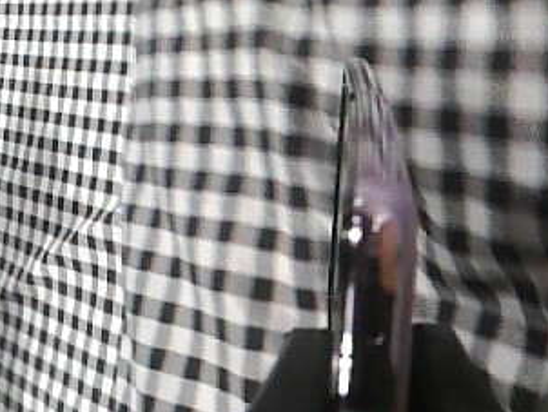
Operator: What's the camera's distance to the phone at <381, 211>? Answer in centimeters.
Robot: 11.5
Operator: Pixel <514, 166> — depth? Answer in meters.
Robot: 0.260
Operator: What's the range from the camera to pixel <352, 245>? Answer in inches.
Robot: 4.5
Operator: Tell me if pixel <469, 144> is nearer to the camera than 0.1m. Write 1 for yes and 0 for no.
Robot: 0
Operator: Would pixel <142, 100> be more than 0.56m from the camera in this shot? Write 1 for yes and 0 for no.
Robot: 0
